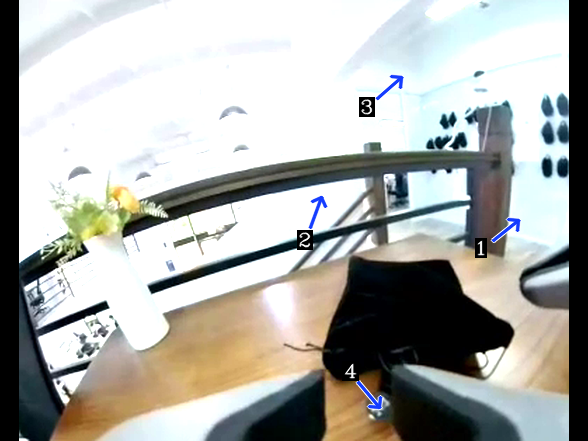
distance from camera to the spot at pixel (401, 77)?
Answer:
Measured from the camera, the spot at pixel (401, 77) is 3.17m away.
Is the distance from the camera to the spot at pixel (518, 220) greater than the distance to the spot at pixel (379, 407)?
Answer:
Yes.
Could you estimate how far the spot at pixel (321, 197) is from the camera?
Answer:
The camera sees the spot at pixel (321, 197) at a depth of 2.28m.
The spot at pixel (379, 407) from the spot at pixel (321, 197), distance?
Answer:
The distance separating the spot at pixel (379, 407) and the spot at pixel (321, 197) is roughly 2.19m.
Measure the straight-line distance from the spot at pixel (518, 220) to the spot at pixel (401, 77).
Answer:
The estimated distance from the spot at pixel (401, 77) to the spot at pixel (518, 220) is 3.05m.
